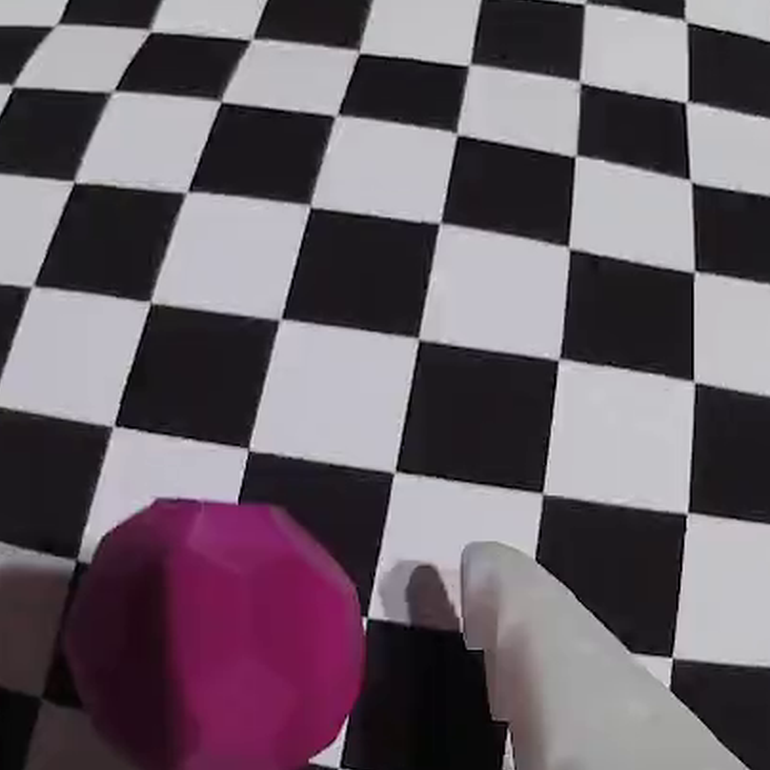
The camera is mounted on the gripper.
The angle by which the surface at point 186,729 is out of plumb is 51°.
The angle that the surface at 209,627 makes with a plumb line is 83°.
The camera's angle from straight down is 28°.
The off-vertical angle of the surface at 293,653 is 50°.
